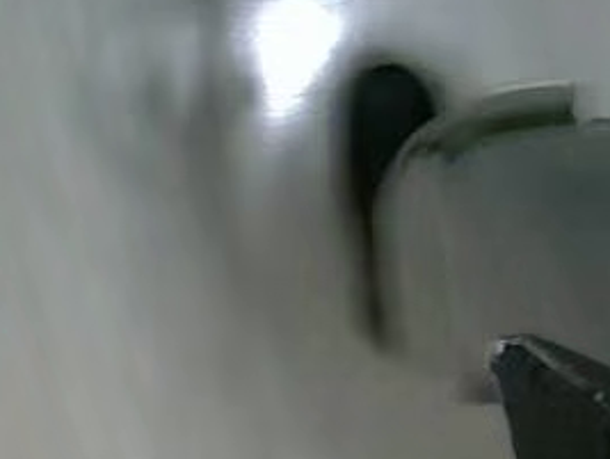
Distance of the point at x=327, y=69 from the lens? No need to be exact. Roughly 63 centimetres.
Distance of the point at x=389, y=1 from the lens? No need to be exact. Roughly 62 centimetres.
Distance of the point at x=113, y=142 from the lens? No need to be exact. Roughly 65 centimetres.
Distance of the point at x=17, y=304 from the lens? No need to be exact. Roughly 66 centimetres.
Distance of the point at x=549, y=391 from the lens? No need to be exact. Roughly 11 centimetres.
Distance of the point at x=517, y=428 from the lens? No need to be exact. Roughly 12 centimetres.
